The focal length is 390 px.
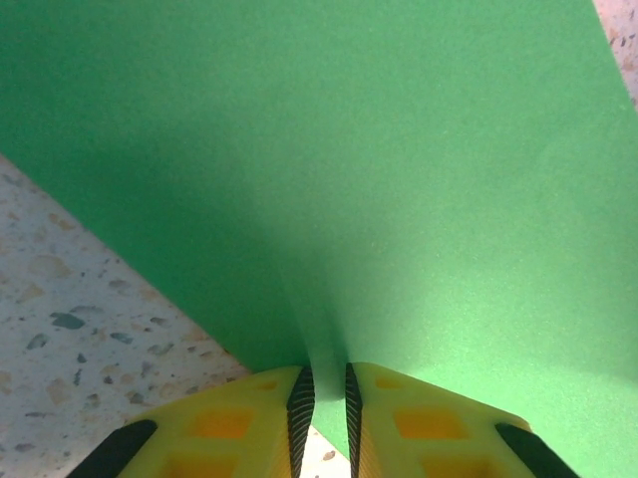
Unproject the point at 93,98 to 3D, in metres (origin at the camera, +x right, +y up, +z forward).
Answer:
(-0.034, 0.021, 0.057)

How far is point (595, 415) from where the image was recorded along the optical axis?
12.9 centimetres

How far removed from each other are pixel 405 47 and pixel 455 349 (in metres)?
0.074

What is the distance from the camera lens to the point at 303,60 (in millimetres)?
67

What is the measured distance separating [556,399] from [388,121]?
10.8 cm

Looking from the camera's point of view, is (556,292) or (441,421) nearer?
(441,421)

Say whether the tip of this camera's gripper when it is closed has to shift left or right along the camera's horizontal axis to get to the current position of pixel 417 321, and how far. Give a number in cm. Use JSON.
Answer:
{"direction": "right", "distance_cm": 2.3}

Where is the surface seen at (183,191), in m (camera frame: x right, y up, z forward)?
(-0.023, 0.008, 0.067)

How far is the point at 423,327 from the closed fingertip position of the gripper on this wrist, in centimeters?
2.7

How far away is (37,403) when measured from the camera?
70mm

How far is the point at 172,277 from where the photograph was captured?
0.071 metres

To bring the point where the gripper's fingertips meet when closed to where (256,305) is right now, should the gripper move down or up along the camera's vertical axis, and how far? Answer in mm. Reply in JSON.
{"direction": "up", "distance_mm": 21}

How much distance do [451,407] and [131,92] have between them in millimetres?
74

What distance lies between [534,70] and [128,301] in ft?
0.311

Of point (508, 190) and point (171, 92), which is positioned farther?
point (508, 190)

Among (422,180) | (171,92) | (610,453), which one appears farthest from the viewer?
(610,453)

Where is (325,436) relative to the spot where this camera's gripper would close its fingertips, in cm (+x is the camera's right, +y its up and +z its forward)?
(0.0, -1.7, 0.6)

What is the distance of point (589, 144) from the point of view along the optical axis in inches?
3.79

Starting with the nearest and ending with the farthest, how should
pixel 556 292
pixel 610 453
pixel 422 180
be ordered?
pixel 422 180
pixel 556 292
pixel 610 453

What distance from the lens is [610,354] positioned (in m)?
0.121

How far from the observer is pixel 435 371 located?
0.334ft

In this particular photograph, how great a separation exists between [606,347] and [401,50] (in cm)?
11.2

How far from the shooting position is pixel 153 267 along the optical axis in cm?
6.9

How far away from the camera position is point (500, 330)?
0.104 meters

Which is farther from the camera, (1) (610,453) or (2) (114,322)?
(1) (610,453)

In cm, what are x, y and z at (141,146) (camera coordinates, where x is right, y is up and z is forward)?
(-2.8, 1.5, 6.2)

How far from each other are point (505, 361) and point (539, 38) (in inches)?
3.26
